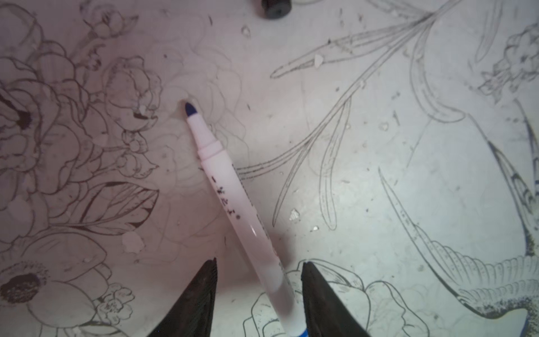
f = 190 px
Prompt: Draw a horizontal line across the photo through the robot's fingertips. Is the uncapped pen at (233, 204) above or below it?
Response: above

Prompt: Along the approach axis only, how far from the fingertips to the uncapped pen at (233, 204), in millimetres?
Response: 14

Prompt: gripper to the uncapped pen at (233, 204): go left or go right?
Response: left

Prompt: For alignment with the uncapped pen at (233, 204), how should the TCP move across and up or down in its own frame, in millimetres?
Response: left by 14 / up by 29

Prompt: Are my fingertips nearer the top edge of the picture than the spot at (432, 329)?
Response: yes

